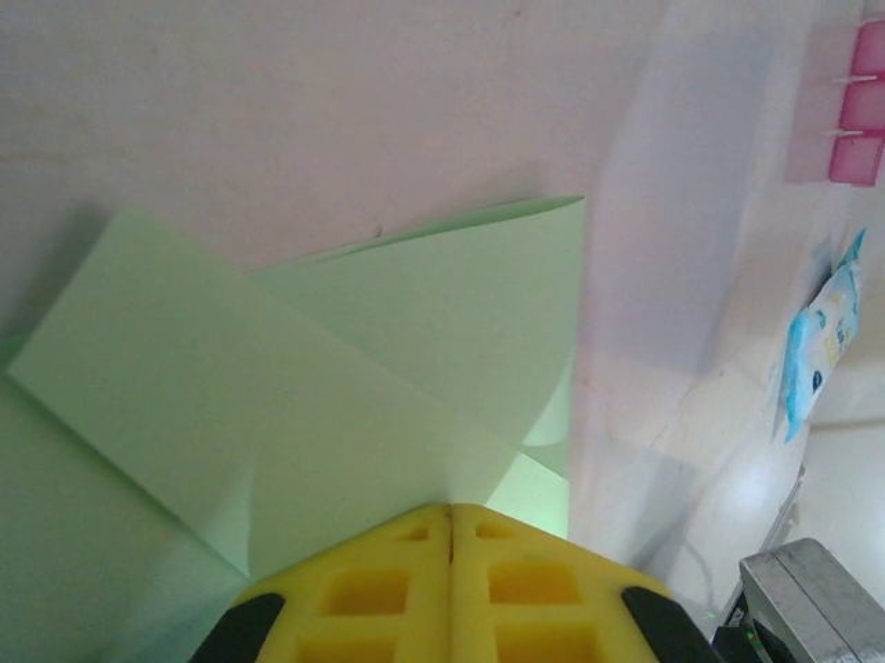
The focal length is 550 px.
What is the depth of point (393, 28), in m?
0.065
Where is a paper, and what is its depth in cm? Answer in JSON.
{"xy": [266, 431], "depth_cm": 6.4}
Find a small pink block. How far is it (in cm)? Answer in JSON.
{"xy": [855, 162], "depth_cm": 30.9}
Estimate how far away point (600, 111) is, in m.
0.106
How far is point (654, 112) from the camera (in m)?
0.124
